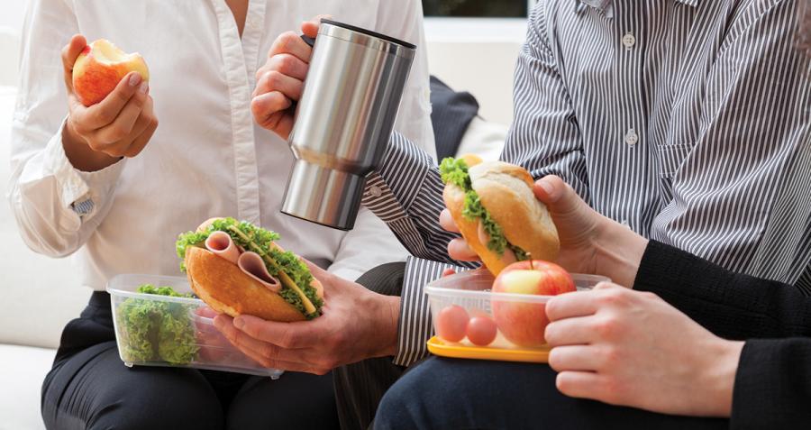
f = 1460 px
Would you say the spot at (137, 226) or the sandwich with ham at (249, 272) is farther from the camera?
=> The spot at (137, 226)
Would you say the spot at (584, 348) or the spot at (596, 9) is farther from the camera?
=> The spot at (596, 9)
Camera distance of the stainless steel travel mug at (344, 121)?
=> 133 cm
For this image, is the spot at (699, 176) less than 230 cm away from the camera?
=> Yes
